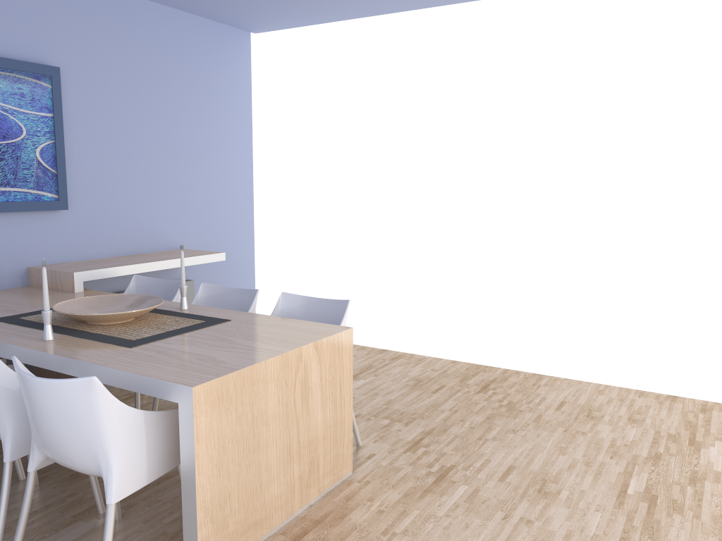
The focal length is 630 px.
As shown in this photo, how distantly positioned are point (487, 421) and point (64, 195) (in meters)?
3.02

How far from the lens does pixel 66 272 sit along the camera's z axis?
3757mm

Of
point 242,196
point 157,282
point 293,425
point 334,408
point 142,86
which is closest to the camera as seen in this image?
point 293,425

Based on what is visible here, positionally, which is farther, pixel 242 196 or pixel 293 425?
pixel 242 196

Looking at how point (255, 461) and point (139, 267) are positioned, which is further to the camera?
point (139, 267)

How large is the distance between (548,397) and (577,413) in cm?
29

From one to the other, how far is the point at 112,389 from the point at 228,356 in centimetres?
218

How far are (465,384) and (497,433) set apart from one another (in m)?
0.84

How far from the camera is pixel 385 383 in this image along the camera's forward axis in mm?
4340

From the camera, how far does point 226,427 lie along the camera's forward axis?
2.20 metres

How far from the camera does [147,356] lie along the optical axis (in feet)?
7.84

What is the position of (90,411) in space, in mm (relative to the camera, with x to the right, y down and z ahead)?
(-841, 440, 1945)

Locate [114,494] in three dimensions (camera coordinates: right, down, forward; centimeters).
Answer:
(-79, 72, 199)

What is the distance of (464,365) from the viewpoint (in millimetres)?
4783

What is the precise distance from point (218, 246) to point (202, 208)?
0.37 meters

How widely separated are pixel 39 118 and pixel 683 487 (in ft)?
13.5

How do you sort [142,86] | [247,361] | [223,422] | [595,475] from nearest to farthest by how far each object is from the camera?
[223,422] → [247,361] → [595,475] → [142,86]

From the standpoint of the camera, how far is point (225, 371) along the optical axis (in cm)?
221

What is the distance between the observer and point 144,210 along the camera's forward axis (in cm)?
471

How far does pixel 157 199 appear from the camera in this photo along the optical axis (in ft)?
15.8

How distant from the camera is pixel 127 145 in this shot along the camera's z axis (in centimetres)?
453

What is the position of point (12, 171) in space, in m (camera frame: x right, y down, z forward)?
(-2.09, -0.59, 3.75)

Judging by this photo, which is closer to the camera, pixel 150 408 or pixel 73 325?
pixel 73 325
